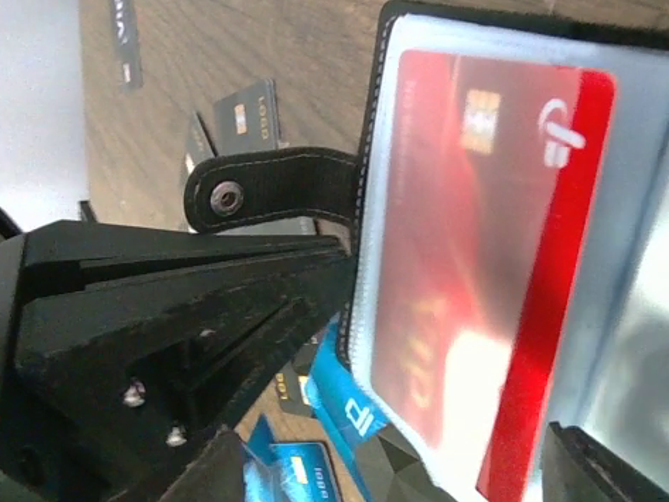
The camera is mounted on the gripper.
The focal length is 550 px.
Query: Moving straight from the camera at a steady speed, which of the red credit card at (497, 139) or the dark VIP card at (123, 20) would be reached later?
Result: The dark VIP card
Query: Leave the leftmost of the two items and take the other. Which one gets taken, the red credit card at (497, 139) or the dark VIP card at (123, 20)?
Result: The red credit card
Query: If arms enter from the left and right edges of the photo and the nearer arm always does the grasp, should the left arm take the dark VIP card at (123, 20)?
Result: Yes
